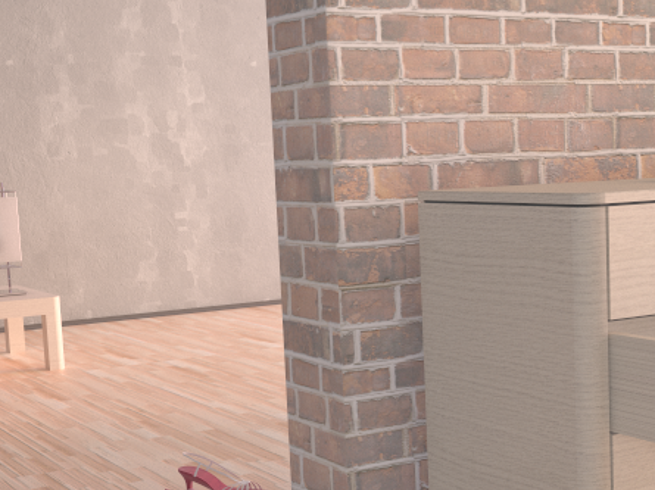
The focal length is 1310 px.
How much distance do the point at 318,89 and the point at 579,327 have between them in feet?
1.89

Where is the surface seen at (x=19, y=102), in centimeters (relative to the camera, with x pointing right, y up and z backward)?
(-122, 56, -540)

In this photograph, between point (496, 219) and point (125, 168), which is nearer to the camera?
point (496, 219)

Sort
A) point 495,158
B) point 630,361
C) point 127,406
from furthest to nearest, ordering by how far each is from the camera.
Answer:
point 127,406 > point 495,158 > point 630,361

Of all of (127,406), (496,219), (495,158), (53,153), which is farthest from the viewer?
(53,153)

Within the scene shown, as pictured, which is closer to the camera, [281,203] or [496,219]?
[496,219]

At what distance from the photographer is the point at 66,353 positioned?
4701mm

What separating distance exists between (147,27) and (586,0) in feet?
12.2

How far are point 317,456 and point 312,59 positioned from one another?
2.01 feet

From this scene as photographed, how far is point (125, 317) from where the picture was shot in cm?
563

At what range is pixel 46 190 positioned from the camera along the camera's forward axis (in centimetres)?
546

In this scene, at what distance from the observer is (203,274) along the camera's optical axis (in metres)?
5.79

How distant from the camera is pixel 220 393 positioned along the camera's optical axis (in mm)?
3759

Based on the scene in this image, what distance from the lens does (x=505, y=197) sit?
1.73 m

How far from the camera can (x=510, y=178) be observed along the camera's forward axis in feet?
6.83

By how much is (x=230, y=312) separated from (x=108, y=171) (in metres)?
0.78

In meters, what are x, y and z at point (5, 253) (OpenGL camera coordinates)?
(-1.06, -0.03, -4.43)

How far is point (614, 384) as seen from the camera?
161 cm

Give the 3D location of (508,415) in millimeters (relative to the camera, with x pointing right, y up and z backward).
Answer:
(247, -233, -1760)

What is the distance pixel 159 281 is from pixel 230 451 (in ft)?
8.99

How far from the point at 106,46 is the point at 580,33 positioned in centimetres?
369

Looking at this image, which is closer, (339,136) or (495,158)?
(339,136)

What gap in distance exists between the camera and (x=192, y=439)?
3.16 m
